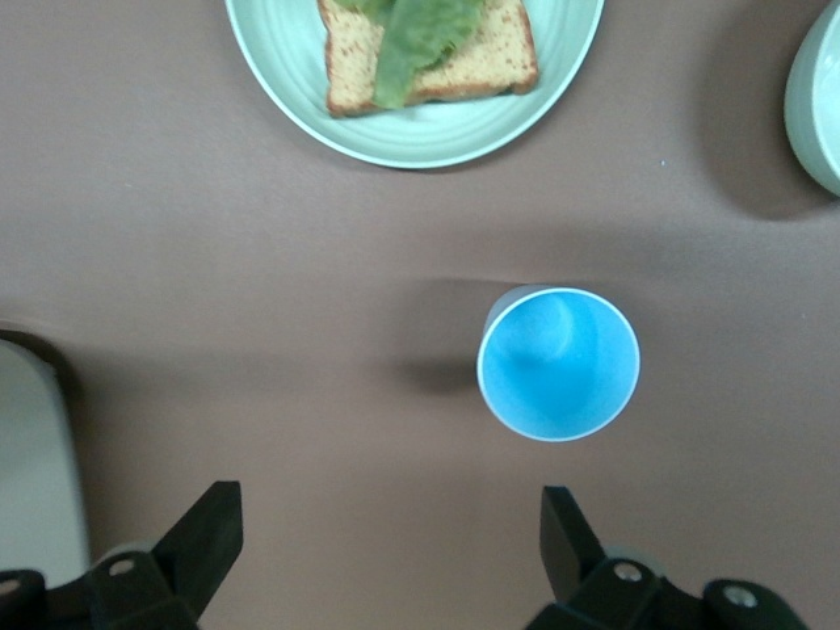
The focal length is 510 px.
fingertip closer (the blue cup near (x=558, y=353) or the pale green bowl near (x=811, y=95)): The blue cup
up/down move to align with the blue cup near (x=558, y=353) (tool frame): 2.7 cm up
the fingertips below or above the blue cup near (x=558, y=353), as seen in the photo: Below
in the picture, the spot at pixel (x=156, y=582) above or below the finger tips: Below
